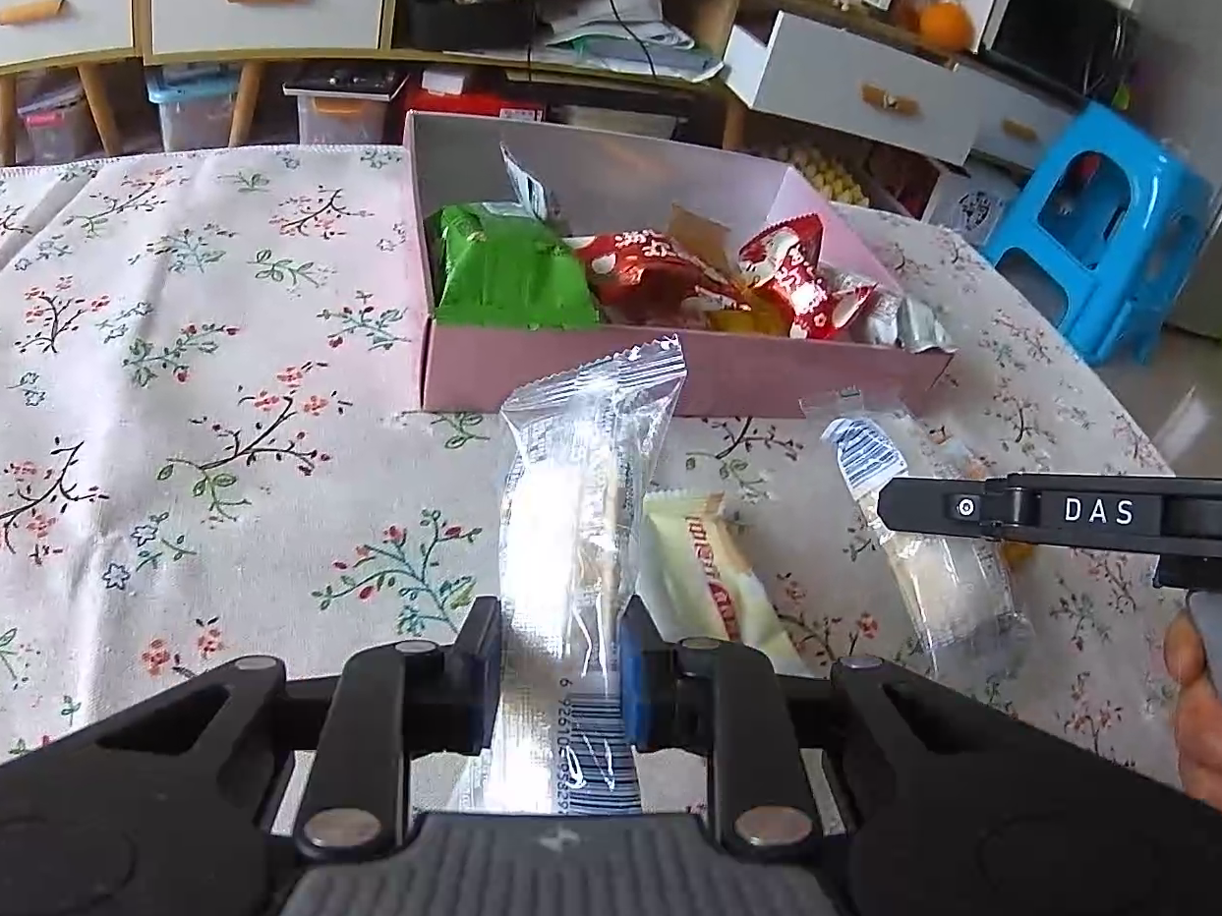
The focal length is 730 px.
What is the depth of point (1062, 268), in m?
1.122
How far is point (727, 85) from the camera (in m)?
1.048
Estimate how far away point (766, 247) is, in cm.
33.0
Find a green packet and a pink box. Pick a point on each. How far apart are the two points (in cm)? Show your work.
Green packet: pixel (504, 270), depth ~ 24.4 cm
Pink box: pixel (603, 182), depth ~ 41.1 cm
Difference in the image plane ~ 10.5 cm
Depth difference = 41.1 - 24.4 = 16.7 cm
Distance = sqrt(difference in the image plane**2 + depth difference**2) = sqrt(10.5**2 + 16.7**2) = 19.7 cm
